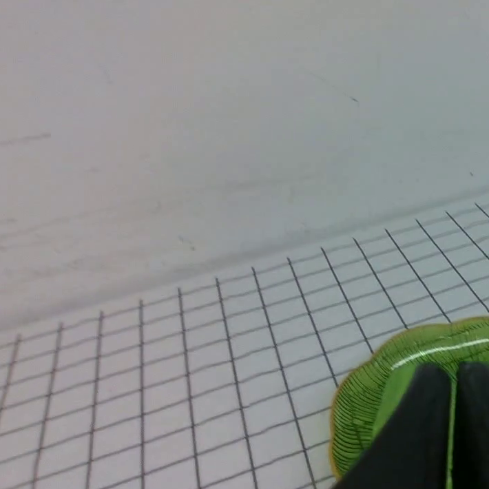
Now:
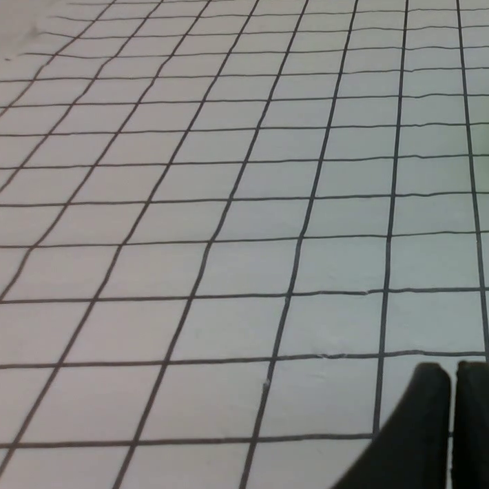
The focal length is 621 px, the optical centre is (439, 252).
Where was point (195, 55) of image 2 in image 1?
[59, 440]
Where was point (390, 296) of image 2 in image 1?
out of view
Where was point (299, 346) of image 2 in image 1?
out of view
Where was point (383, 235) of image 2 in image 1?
out of view
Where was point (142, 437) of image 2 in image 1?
out of view
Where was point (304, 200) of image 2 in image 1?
out of view
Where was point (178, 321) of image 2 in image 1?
out of view
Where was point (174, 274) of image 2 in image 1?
out of view
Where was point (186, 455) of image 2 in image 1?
out of view
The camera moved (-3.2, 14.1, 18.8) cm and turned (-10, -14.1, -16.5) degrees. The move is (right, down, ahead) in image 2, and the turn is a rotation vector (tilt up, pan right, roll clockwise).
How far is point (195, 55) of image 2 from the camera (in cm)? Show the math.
Same point in image 1: (59, 440)
Lens distortion: small
With the camera's turn undone = (59, 440) rotated by (10, 14.1, 16.5) degrees = (232, 234)
Shift in y = 234 - 55 = 179 px
Pixels from centre = 234 - 252 = -18 px
Depth = (focal length * move down - pixels from centre * move ahead) / shift = (621 * 14.1 - (-18) * 18.8) / 179 = (8756.1 - (-338.4)) / 179 = 9094.5 / 179 = 50.8 cm
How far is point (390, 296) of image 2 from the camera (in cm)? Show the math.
Same point in image 1: out of view, so can't triangulate
Depth by eye: about 30.4 cm
